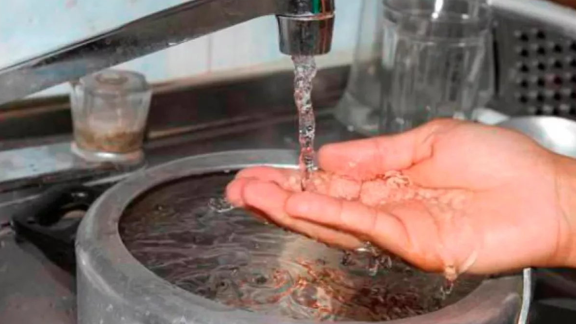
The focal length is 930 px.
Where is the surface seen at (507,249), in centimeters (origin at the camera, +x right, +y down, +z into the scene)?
(11, 4, 48)

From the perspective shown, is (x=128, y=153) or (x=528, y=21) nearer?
(x=128, y=153)

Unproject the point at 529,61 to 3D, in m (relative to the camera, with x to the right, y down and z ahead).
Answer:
(0.22, -0.09, 0.87)

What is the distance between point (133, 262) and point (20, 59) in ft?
0.76

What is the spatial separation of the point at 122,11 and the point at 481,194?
340 mm

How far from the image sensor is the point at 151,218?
0.52 metres

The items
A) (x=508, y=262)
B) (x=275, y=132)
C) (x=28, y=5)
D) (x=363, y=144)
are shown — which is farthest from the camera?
(x=275, y=132)

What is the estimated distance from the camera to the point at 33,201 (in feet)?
2.14

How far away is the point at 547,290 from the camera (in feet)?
2.06

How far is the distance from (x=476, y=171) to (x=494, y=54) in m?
0.38

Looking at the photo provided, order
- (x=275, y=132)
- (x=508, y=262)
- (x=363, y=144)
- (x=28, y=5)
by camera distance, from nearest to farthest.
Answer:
(x=508, y=262)
(x=363, y=144)
(x=28, y=5)
(x=275, y=132)

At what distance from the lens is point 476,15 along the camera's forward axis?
85cm

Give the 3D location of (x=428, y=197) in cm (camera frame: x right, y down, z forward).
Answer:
(8, 2, 54)

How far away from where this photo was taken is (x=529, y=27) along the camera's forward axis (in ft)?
2.82

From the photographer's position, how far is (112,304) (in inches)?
16.7

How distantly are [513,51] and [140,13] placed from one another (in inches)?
14.0

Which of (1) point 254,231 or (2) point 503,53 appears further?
(2) point 503,53

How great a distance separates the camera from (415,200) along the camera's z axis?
540 millimetres

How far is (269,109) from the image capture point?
85 cm

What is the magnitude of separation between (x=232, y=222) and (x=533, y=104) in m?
0.44

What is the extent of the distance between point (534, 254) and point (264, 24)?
0.39 metres

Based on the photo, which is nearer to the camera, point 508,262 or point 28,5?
point 508,262

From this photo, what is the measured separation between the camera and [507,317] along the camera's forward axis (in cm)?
44
